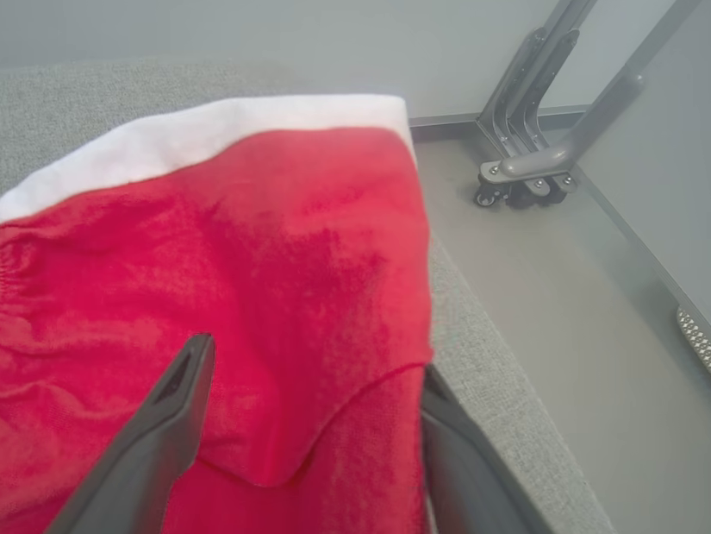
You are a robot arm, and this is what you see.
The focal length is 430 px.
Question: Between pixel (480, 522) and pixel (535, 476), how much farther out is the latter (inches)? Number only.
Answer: 4.4

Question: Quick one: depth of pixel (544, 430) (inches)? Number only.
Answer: 7.5

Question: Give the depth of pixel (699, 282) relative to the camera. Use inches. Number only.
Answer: 24.6

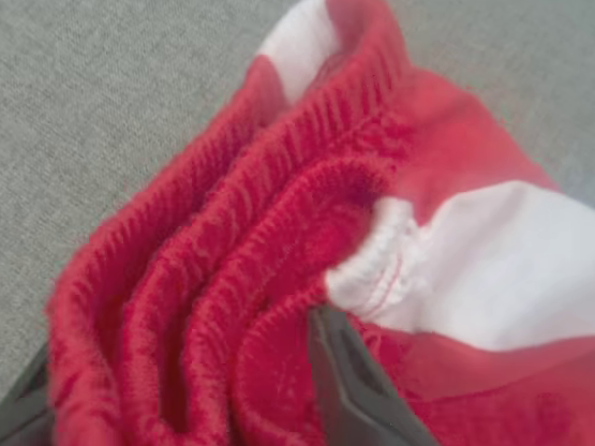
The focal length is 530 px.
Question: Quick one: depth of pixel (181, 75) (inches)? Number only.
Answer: 6.0

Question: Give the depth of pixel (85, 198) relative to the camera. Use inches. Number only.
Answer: 5.3

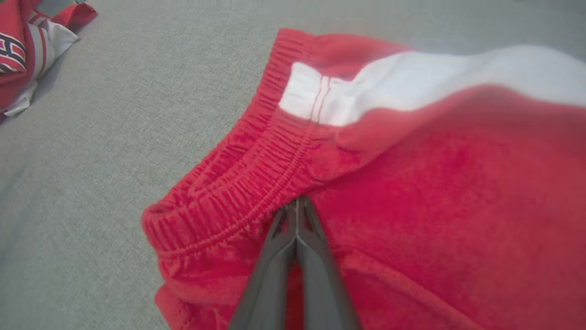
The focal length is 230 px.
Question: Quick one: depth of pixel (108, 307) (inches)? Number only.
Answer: 4.7

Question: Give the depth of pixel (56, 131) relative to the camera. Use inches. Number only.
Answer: 7.5

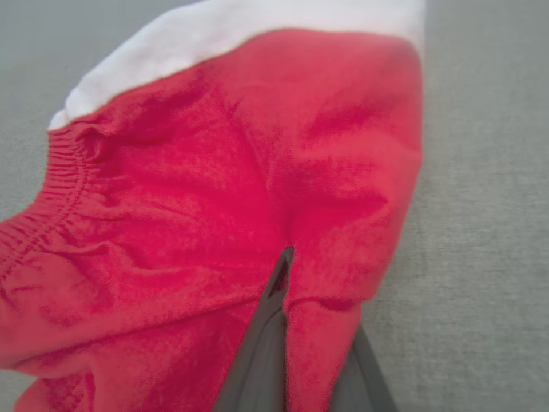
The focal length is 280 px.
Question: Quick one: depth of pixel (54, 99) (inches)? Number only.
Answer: 8.6

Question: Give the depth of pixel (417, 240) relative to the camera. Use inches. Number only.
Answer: 3.7

